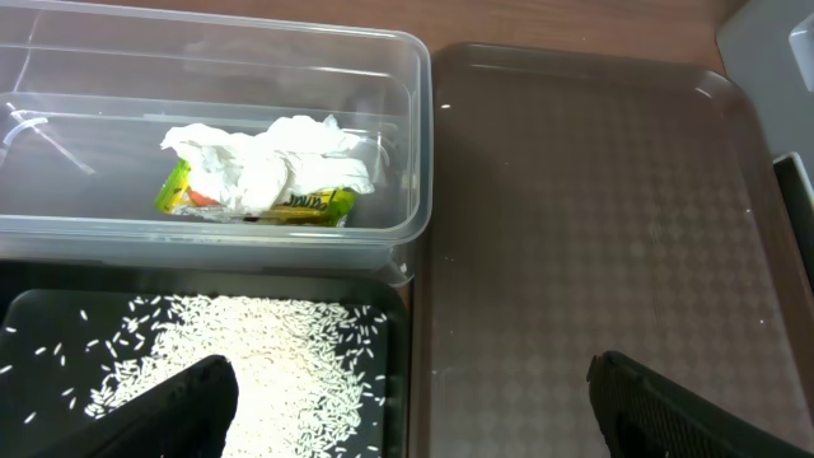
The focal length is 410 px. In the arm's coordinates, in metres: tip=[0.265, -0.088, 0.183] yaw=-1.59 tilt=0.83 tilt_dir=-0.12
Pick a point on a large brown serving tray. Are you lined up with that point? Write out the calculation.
Large brown serving tray: pixel (598, 218)
Where the gripper would land if it went straight down: (374, 384)
Gap right in the picture ≈ 0.174 m
Gap up in the picture ≈ 0.126 m
Picture right, in the arm's axes = (cos(yaw), sin(yaw)) = (cos(-1.59), sin(-1.59)) = (-0.019, -1.000)
Picture up, in the arm's axes = (-sin(yaw), cos(yaw)) = (1.000, -0.019)
Move = gap right * picture right + gap up * picture up = 0.174 * (-0.019, -1.000) + 0.126 * (1.000, -0.019) = (0.123, -0.176) m
Goal = tip + move = (0.265, -0.088) + (0.123, -0.176) = (0.388, -0.264) m
Length of the move = sqrt(0.123^2 + (-0.176)^2) = 0.215 m
Lined up (within 0.02 m)? 0.215 >= 0.02, so no
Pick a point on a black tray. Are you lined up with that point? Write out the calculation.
Black tray: pixel (51, 312)
Where the gripper would land if it went straight down: (374, 384)
Gap right in the picture ≈ -0.212 m
Gap up in the picture ≈ 0.040 m
Picture right, in the arm's axes = (cos(yaw), sin(yaw)) = (cos(-1.59), sin(-1.59)) = (-0.019, -1.000)
Picture up, in the arm's axes = (-sin(yaw), cos(yaw)) = (1.000, -0.019)
Move = gap right * picture right + gap up * picture up = -0.212 * (-0.019, -1.000) + 0.040 * (1.000, -0.019) = (0.044, 0.211) m
Goal = tip + move = (0.265, -0.088) + (0.044, 0.211) = (0.309, 0.123) m
Length of the move = sqrt(0.044^2 + 0.211^2) = 0.216 m
Lined up (within 0.02 m)? 0.216 >= 0.02, so no
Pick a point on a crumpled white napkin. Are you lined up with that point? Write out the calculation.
Crumpled white napkin: pixel (281, 160)
Where the gripper would land if it went straight down: (374, 384)
Gap right in the picture ≈ -0.067 m
Gap up in the picture ≈ 0.133 m
Picture right, in the arm's axes = (cos(yaw), sin(yaw)) = (cos(-1.59), sin(-1.59)) = (-0.019, -1.000)
Picture up, in the arm's axes = (-sin(yaw), cos(yaw)) = (1.000, -0.019)
Move = gap right * picture right + gap up * picture up = -0.067 * (-0.019, -1.000) + 0.133 * (1.000, -0.019) = (0.134, 0.064) m
Goal = tip + move = (0.265, -0.088) + (0.134, 0.064) = (0.399, -0.024) m
Length of the move = sqrt(0.134^2 + 0.064^2) = 0.148 m
Lined up (within 0.02 m)? 0.148 >= 0.02, so no
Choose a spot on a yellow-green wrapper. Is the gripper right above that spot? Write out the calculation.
Yellow-green wrapper: pixel (312, 202)
Where the gripper would land if it went straight down: (374, 384)
Gap right in the picture ≈ -0.047 m
Gap up in the picture ≈ 0.112 m
Picture right, in the arm's axes = (cos(yaw), sin(yaw)) = (cos(-1.59), sin(-1.59)) = (-0.019, -1.000)
Picture up, in the arm's axes = (-sin(yaw), cos(yaw)) = (1.000, -0.019)
Move = gap right * picture right + gap up * picture up = -0.047 * (-0.019, -1.000) + 0.112 * (1.000, -0.019) = (0.113, 0.045) m
Goal = tip + move = (0.265, -0.088) + (0.113, 0.045) = (0.378, -0.043) m
Length of the move = sqrt(0.113^2 + 0.045^2) = 0.122 m
Lined up (within 0.02 m)? 0.122 >= 0.02, so no
